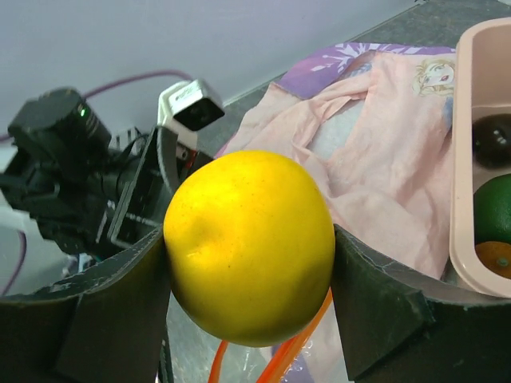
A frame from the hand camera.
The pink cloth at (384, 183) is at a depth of 376 millimeters.
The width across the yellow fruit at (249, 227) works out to 63 millimeters.
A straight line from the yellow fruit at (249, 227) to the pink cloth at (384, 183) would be 313 millimeters long.
